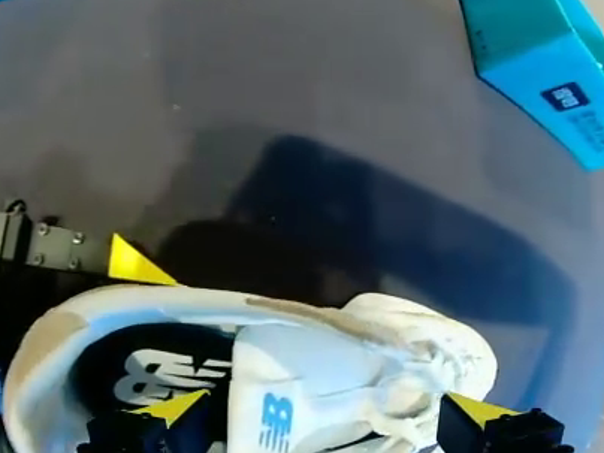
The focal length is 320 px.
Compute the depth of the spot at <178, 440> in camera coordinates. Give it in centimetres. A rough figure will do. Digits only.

7

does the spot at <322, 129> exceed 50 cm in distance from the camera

Nope.

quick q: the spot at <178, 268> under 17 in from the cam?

Yep.

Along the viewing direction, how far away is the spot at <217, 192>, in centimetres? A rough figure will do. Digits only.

19

